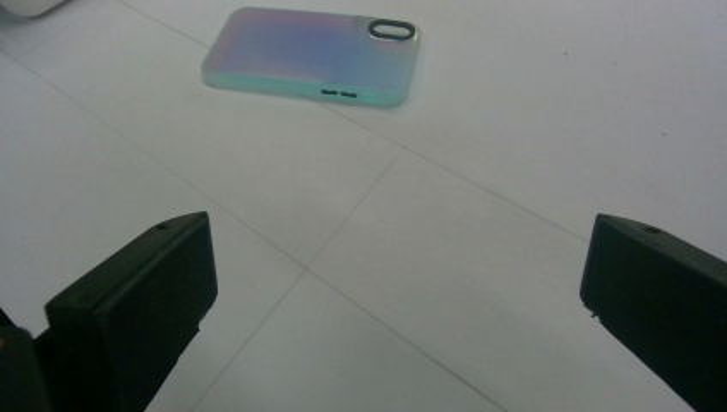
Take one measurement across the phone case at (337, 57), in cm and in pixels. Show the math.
Physical size ≈ 14.5 cm
Opposite edges: (213, 45), (411, 65)
Size in the image = sqrt((411 - 213)^2 + (65 - 45)^2) = 199 px
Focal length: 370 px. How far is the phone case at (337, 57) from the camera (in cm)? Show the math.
Distance = focal length * physical size / size in the image = 370 * 14.5 / 199 = 27.0 cm
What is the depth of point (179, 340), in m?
0.07
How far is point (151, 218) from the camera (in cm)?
21.5
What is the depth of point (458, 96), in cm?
24.1
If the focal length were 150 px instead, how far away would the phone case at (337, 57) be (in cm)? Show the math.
Distance = focal length * physical size / size in the image = 150 * 14.5 / 199 = 10.9 cm
